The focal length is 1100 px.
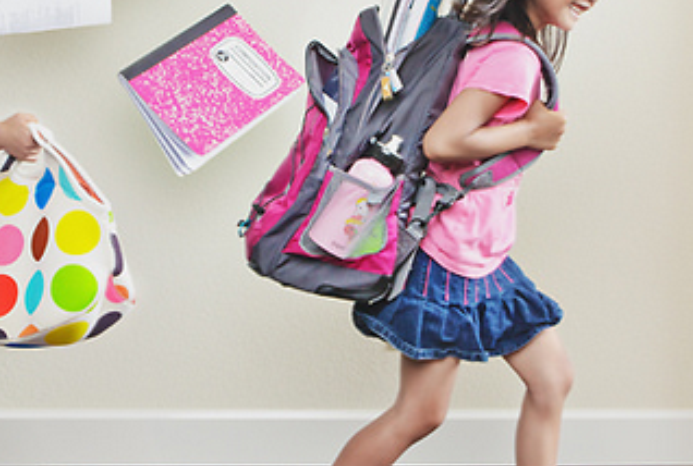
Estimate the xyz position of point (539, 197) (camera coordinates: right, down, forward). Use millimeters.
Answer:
(406, -78, 2403)

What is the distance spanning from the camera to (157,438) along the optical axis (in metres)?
2.35

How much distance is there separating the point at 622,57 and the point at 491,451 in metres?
0.88

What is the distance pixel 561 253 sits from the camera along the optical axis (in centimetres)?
241

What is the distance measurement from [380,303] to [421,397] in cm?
14

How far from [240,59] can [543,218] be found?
0.73 m

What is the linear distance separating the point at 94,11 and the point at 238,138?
1.30 ft

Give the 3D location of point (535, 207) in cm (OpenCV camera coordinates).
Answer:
(40, -5, 241)

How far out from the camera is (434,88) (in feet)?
5.27

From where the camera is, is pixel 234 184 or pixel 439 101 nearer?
pixel 439 101

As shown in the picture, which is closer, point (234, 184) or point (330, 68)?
point (330, 68)

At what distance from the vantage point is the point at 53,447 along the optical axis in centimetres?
233

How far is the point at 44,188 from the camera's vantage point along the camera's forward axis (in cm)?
154

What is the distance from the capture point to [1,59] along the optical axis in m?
2.31

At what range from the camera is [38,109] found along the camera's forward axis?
2.33 m

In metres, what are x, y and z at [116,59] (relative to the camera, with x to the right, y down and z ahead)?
(-0.49, -0.37, 2.33)

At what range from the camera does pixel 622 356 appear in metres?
2.43

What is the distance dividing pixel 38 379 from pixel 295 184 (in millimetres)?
1061

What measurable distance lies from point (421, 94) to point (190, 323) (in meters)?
0.97

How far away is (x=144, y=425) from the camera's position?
2343mm
